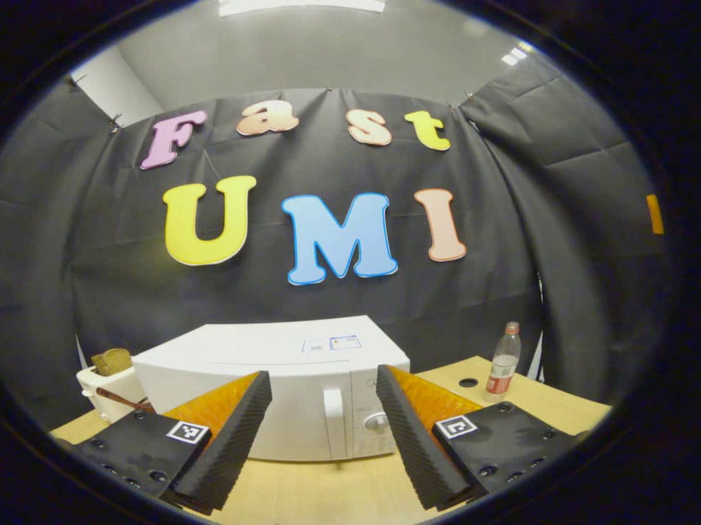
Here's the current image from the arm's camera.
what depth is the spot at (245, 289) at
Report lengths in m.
0.66 m
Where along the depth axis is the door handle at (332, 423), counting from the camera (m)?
0.23 m
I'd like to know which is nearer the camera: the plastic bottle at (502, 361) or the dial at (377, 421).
the dial
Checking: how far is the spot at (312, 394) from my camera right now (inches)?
10 in
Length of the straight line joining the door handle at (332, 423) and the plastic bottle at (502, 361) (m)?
0.39 m
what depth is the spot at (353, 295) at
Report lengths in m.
0.73 m
